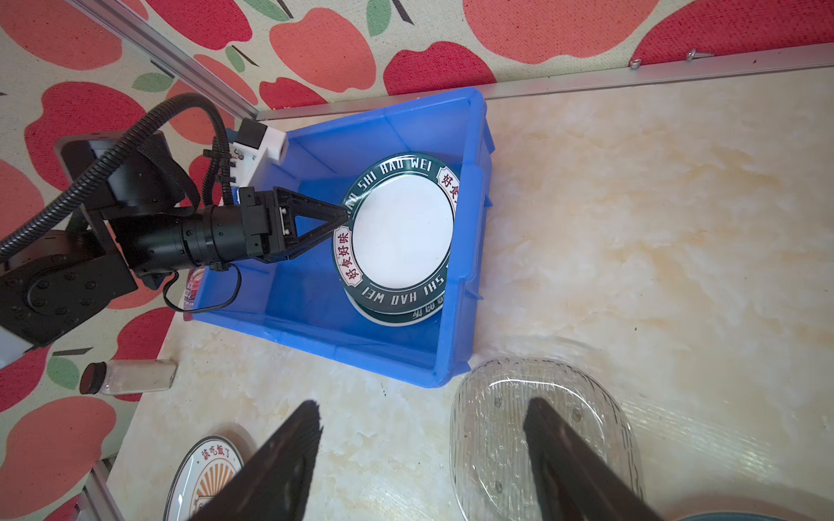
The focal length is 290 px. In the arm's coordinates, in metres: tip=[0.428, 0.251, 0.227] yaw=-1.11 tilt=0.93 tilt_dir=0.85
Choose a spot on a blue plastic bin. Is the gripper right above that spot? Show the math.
Blue plastic bin: at (291, 306)
Where the gripper would land: (521, 384)
Offset right in the picture ≈ -0.315 m
Offset up in the picture ≈ 0.096 m
Picture right, in the arm's axes = (cos(yaw), sin(yaw)) = (cos(-1.11), sin(-1.11)) = (0.445, -0.896)
Picture up, in the arm's axes = (-sin(yaw), cos(yaw)) = (0.896, 0.445)
Move = offset right × picture right + offset up × picture up = -0.315 × (0.445, -0.896) + 0.096 × (0.896, 0.445) = (-0.054, 0.325) m
New position = tip + move = (0.428, 0.251) + (-0.054, 0.325) = (0.374, 0.576) m
Length of the move = √((-0.054)² + 0.325²) = 0.329 m
Lined up (within 0.02 m)? 0.329 ≥ 0.02, so no
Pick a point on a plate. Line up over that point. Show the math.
Plate: at (392, 243)
Where the gripper would land: (521, 384)
Offset right in the picture ≈ -0.128 m
Offset up in the picture ≈ 0.147 m
Picture right, in the arm's axes = (cos(yaw), sin(yaw)) = (cos(-1.11), sin(-1.11)) = (0.445, -0.896)
Picture up, in the arm's axes = (-sin(yaw), cos(yaw)) = (0.896, 0.445)
Move = offset right × picture right + offset up × picture up = -0.128 × (0.445, -0.896) + 0.147 × (0.896, 0.445) = (0.075, 0.180) m
New position = tip + move = (0.428, 0.251) + (0.075, 0.180) = (0.503, 0.431) m
Length of the move = √(0.075² + 0.180²) = 0.195 m
Already lined up (within 0.02 m)? 0.195 ≥ 0.02, so no
